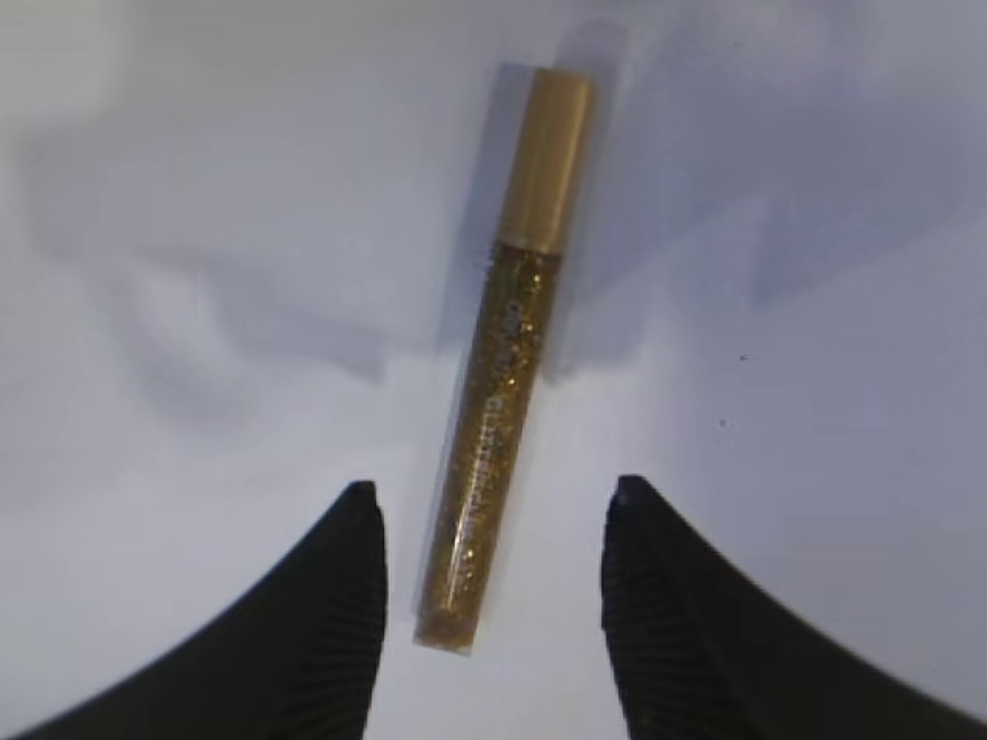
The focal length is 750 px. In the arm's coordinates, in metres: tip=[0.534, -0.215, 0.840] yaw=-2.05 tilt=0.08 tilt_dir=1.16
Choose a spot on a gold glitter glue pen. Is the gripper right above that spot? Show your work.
Gold glitter glue pen: at (518, 292)
Going straight down, the gripper lands at: (500, 393)
Gap right in the picture: about 0.003 m
Gap up in the picture: about 0.022 m
Picture right, in the arm's axes = (cos(yaw), sin(yaw)) = (cos(-2.05), sin(-2.05)) = (-0.461, -0.887)
Picture up, in the arm's axes = (-sin(yaw), cos(yaw)) = (0.887, -0.461)
Move = gap right * picture right + gap up * picture up = 0.003 * (-0.461, -0.887) + 0.022 * (0.887, -0.461) = (0.018, -0.013) m
Target = tip + move = (0.534, -0.215) + (0.018, -0.013) = (0.552, -0.228) m
Length of the move = sqrt(0.018^2 + (-0.013)^2) = 0.022 m
Lined up (within 0.02 m)? 0.022 >= 0.02, so no
